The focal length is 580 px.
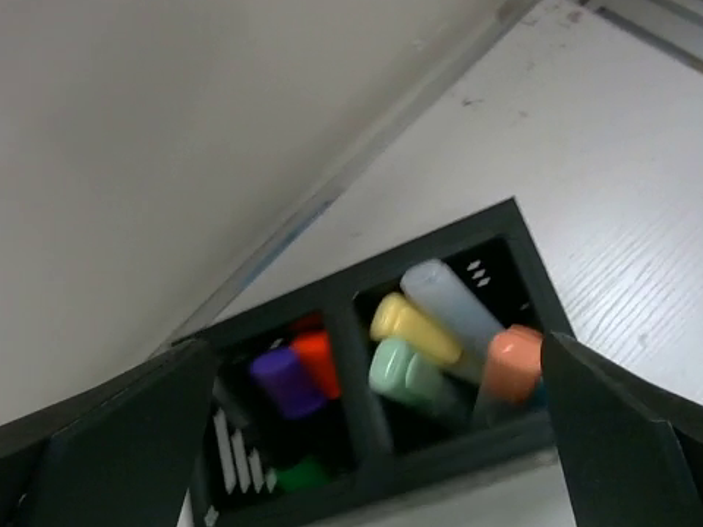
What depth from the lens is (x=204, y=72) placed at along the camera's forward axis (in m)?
0.34

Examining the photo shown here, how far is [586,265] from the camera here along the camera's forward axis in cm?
35.9

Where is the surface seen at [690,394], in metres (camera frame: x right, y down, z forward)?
(0.192, 0.074, 0.311)

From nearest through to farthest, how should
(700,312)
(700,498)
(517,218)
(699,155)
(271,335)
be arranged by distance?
1. (700,498)
2. (517,218)
3. (271,335)
4. (700,312)
5. (699,155)

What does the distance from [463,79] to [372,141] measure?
0.278 feet

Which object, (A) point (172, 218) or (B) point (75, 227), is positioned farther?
(A) point (172, 218)

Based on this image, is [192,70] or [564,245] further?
[564,245]

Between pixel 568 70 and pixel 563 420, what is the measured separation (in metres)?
0.35

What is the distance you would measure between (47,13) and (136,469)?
247mm

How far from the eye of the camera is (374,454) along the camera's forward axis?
0.24 meters

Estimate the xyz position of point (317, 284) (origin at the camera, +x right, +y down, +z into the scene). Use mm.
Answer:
(-16, 10, 276)

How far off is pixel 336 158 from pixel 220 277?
13.2cm

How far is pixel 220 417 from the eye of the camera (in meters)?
0.29

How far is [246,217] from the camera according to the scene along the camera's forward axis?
1.473 feet

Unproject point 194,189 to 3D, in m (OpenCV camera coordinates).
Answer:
(-0.105, -0.050, 0.399)

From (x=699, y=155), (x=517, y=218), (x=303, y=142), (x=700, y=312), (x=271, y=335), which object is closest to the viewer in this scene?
(x=517, y=218)

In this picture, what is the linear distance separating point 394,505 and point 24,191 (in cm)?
25.7

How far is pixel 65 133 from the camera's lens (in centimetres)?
32.0

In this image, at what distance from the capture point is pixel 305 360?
274mm

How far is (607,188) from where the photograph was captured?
372 millimetres

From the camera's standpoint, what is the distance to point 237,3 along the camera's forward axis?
328 mm

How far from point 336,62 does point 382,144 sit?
0.08 m

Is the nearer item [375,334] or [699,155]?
[375,334]
